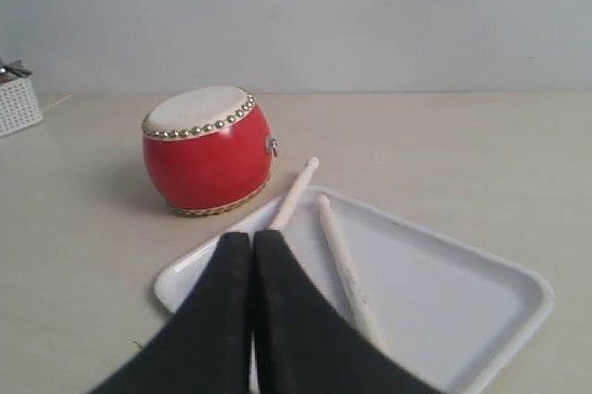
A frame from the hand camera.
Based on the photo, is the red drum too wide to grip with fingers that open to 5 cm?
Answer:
yes
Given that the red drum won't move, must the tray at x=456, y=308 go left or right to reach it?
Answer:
left
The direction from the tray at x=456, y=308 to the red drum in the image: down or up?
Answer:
up
